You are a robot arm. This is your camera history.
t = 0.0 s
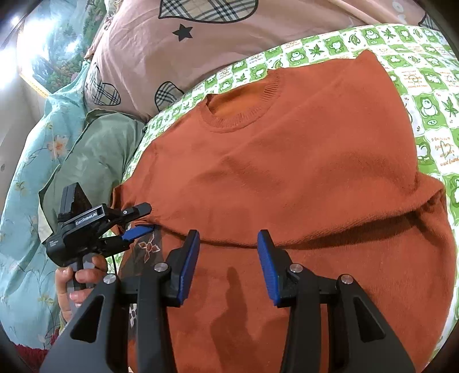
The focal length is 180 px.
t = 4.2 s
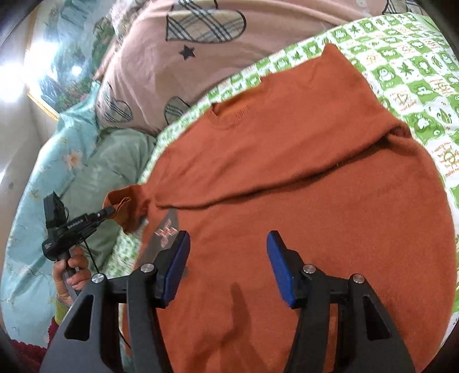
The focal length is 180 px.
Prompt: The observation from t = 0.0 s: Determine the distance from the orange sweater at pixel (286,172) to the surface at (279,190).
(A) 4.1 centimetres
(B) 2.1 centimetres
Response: B

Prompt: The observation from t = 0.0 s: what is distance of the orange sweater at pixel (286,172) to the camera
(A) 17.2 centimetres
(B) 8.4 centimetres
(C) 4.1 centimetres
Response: A

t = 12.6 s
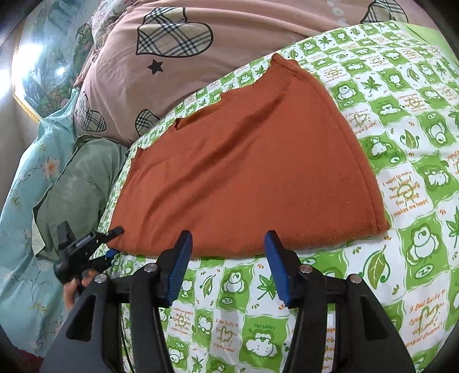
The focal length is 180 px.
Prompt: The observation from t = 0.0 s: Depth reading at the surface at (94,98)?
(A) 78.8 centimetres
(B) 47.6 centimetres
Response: B

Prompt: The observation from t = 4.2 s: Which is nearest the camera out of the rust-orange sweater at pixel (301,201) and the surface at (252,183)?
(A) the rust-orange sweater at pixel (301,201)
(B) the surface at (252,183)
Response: A

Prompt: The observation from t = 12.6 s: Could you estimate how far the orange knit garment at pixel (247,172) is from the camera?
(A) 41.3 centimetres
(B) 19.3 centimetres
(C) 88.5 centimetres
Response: B

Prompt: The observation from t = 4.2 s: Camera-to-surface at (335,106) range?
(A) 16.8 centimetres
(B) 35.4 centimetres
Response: A

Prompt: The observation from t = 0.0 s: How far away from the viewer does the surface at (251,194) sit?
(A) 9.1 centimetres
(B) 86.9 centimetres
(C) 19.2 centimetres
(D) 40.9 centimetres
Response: C

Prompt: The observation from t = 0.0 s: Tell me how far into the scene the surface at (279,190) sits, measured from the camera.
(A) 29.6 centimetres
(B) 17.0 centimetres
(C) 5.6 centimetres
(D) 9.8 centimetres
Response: B

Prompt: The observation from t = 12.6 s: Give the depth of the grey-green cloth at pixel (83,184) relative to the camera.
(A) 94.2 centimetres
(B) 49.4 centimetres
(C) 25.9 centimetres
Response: B

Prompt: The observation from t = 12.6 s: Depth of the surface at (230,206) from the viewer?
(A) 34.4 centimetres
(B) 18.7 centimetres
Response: B

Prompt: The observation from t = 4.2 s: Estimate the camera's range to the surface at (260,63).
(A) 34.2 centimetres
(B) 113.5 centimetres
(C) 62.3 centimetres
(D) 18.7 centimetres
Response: A

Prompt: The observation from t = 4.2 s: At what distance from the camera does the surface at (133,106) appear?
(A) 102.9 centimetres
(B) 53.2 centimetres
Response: B

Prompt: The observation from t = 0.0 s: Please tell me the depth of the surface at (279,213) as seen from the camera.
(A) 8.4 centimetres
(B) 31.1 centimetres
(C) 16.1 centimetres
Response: C

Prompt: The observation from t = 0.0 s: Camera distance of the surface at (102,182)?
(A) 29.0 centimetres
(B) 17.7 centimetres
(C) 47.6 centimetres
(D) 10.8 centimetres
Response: C

